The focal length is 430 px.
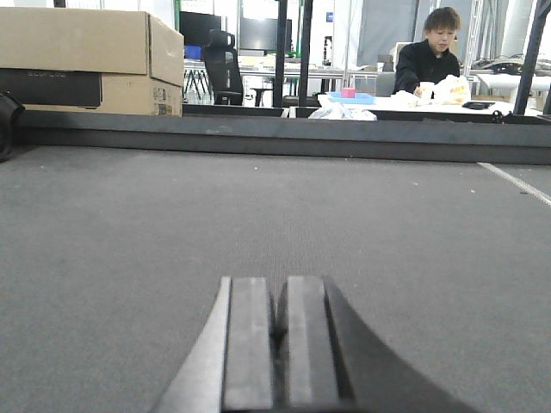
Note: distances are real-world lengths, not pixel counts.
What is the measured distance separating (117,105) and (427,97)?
1641 millimetres

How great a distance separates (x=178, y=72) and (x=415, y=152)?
626mm

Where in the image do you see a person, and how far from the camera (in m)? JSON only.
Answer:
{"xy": [430, 59], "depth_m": 2.334}

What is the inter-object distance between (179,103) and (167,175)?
430 millimetres

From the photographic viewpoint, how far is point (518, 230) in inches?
22.88

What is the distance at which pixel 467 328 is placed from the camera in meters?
0.373

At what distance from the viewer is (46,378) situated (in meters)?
0.297

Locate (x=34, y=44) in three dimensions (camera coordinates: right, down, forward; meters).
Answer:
(-0.507, -0.314, 0.909)

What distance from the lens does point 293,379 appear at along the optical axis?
82 millimetres

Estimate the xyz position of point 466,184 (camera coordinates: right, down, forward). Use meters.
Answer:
(0.346, -0.015, 0.774)

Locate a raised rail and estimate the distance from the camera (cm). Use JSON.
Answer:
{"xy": [284, 133], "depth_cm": 92.0}

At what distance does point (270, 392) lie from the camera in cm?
7.8

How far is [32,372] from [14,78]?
2.727 feet

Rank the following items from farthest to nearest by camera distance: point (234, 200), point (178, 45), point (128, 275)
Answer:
point (178, 45)
point (234, 200)
point (128, 275)

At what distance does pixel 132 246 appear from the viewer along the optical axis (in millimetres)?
498

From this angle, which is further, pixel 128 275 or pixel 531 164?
pixel 531 164

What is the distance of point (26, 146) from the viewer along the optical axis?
3.066 ft

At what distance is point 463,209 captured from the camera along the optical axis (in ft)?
2.134
